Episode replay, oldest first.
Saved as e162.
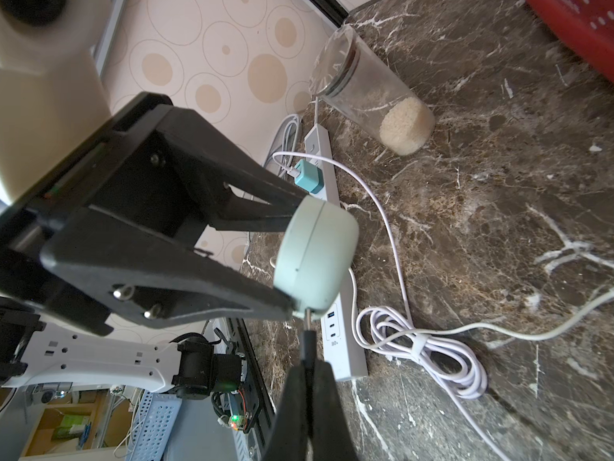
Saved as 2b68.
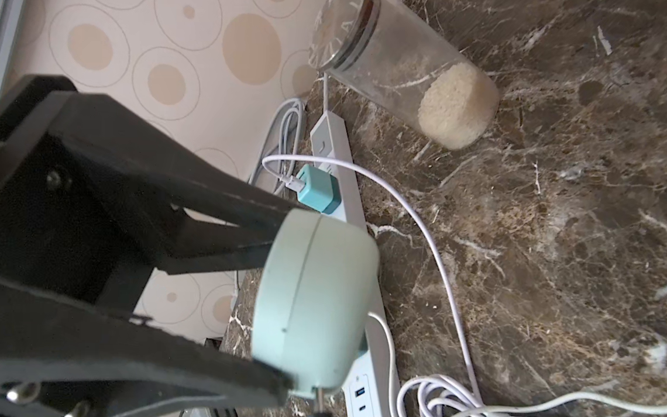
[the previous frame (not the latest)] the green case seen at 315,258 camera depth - 9.3 cm
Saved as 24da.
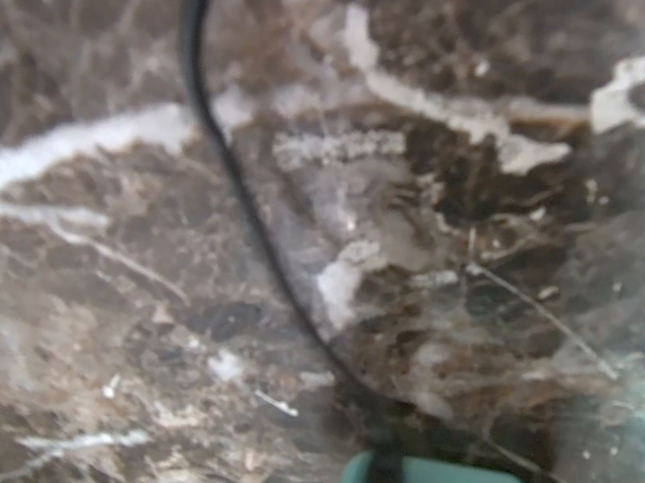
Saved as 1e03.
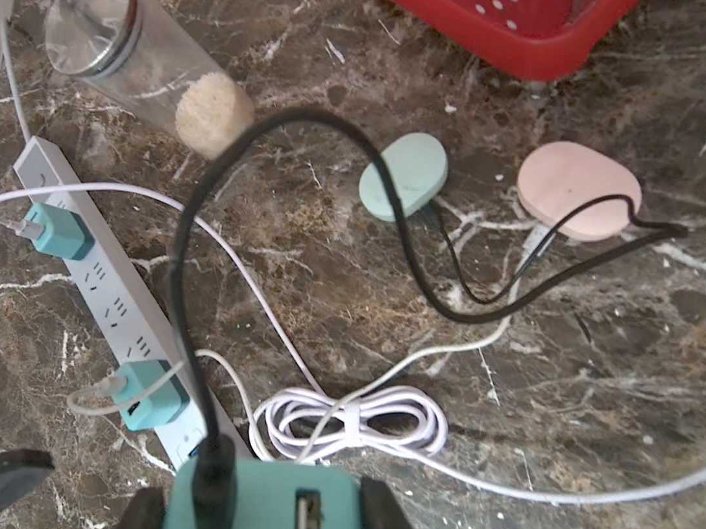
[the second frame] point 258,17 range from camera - 71.6 cm
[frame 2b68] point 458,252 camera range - 33.6 cm
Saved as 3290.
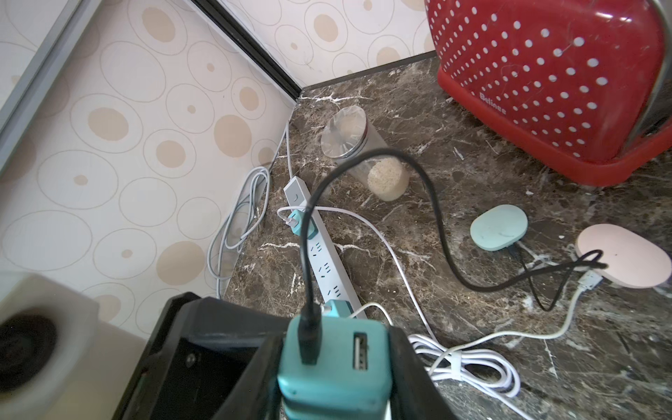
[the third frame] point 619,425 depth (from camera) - 7.2 cm
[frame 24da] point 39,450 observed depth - 14.8 cm
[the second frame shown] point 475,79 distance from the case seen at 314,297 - 30.1 cm
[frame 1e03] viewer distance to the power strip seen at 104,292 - 34.7 cm
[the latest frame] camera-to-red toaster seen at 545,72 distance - 20.0 cm
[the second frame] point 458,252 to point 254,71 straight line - 53.3 cm
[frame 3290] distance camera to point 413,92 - 44.6 cm
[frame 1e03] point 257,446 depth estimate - 31.0 cm
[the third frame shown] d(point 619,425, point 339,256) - 6.0 cm
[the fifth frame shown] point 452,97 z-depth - 39.4 cm
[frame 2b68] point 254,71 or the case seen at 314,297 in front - the case seen at 314,297
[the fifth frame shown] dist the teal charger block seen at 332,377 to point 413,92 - 47.3 cm
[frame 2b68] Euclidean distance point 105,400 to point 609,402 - 25.0 cm
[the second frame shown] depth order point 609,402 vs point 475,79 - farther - point 475,79
